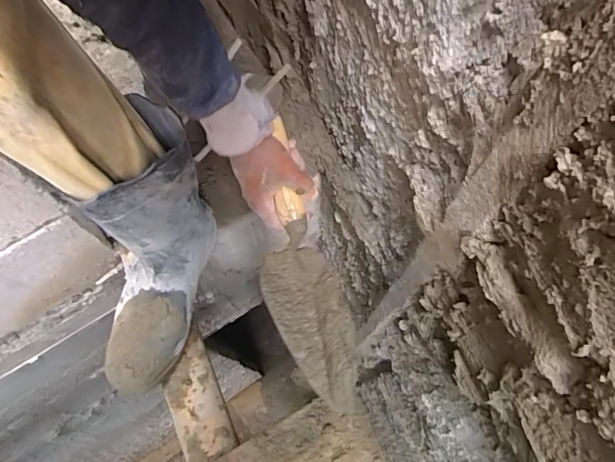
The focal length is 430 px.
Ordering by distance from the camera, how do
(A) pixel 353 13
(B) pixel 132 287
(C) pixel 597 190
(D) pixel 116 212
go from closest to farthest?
1. (C) pixel 597 190
2. (D) pixel 116 212
3. (A) pixel 353 13
4. (B) pixel 132 287

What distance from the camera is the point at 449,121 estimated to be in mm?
381

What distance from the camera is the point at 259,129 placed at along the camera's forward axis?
423 millimetres

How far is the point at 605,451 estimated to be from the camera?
0.37 meters

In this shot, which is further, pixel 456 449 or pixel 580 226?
pixel 456 449

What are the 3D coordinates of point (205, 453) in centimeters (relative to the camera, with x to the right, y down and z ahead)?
(-12.3, 26.9, 51.8)

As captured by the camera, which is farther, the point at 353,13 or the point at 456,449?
the point at 456,449

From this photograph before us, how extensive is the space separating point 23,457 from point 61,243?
1.09m

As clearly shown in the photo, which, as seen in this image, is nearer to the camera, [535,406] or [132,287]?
[535,406]

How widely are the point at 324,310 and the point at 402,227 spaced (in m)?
0.19

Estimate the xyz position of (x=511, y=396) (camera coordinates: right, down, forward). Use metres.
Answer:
(0.222, 0.180, 0.467)

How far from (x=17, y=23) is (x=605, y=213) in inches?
15.89

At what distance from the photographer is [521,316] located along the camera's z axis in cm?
38.8

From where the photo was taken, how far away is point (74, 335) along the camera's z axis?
0.75 meters

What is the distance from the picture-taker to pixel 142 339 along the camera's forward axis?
52.0 cm

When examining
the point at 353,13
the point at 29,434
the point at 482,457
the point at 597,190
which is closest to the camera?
the point at 597,190

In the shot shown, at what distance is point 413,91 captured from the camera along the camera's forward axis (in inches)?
16.48

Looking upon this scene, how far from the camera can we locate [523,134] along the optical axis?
10.93 inches

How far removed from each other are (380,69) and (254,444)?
43.0 cm

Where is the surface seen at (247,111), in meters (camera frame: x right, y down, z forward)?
(-0.058, -0.115, 0.413)

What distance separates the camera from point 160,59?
356 millimetres

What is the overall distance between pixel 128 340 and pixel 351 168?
0.41m

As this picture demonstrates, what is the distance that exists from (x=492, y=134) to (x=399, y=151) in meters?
0.19
